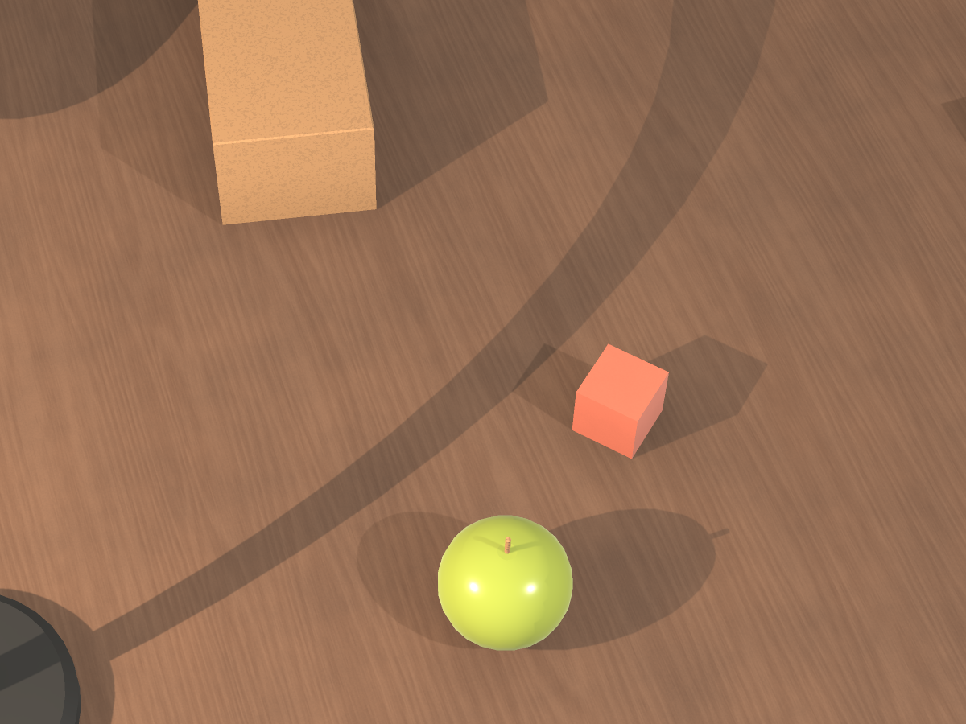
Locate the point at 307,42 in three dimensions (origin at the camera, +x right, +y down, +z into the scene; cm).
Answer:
(-9.0, -16.4, 105.4)

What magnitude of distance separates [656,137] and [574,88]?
0.055 meters

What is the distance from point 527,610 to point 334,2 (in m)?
0.359

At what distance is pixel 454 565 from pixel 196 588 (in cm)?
12.7

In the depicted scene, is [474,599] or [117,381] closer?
[474,599]

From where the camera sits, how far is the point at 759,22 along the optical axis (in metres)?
1.159

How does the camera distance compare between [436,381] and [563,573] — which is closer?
[563,573]

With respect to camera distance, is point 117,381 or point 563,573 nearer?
point 563,573

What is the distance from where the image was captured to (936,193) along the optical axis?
3.574ft

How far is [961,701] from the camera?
0.919m

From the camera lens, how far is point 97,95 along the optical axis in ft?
3.657

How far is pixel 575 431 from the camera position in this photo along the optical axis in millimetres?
997

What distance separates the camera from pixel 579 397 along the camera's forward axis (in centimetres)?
97.3

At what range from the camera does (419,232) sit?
41.95 inches

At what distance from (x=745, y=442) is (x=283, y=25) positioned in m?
0.319

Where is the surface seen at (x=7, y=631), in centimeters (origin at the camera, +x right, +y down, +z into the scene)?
(-20.9, 11.9, 90.7)

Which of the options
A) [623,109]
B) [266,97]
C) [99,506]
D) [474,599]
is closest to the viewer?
[474,599]

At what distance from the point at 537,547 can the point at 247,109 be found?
0.282 metres

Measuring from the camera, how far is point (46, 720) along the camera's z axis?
34.76 inches

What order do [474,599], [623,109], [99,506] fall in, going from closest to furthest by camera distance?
[474,599] → [99,506] → [623,109]

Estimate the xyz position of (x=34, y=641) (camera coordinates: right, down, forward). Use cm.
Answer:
(-19.7, 12.3, 90.4)

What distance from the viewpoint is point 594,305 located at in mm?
1041

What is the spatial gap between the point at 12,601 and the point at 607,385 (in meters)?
0.290
